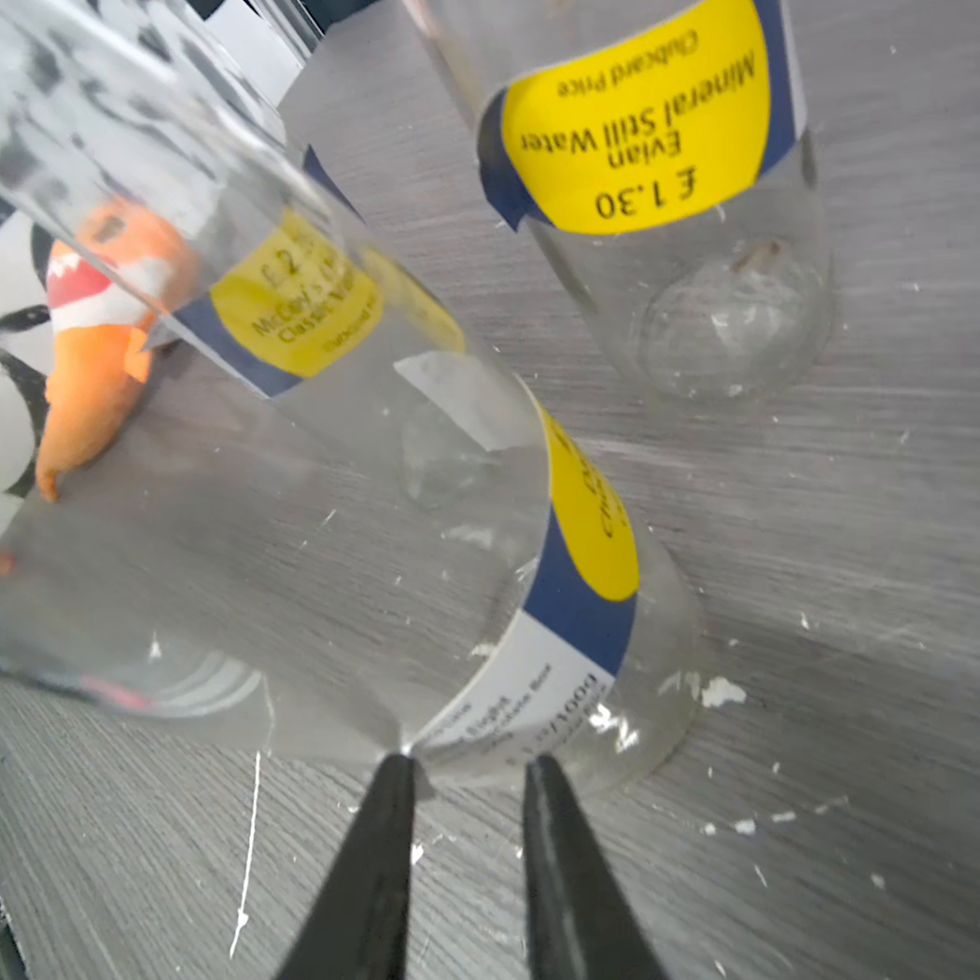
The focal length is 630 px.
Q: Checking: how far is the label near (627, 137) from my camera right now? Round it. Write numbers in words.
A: Five inches
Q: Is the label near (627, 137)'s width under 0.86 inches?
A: Nope
